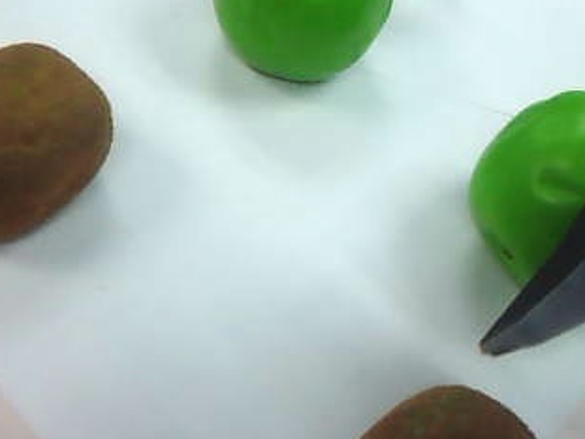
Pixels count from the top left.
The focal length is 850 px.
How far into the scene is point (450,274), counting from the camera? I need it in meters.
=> 0.345 meters
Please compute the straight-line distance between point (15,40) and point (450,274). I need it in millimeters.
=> 207 millimeters
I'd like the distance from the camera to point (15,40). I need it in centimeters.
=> 37.1 centimeters
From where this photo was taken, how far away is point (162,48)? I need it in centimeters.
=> 38.7 centimeters
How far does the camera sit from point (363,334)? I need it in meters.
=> 0.321 meters
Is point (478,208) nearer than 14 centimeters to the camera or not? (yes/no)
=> No
